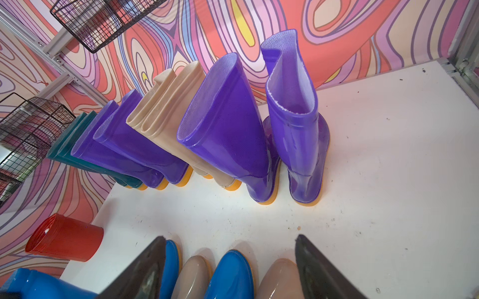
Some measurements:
Query: Forward distance along the gripper's axis, fingertips to the end purple boot at 300,126? [cm]
Result: 8.0
Query: From the wrist cam's point of view, where is the end purple boot at 300,126 relative to the gripper's aim, horizontally and vertically? [cm]
Result: 6.0 right and 3.8 up
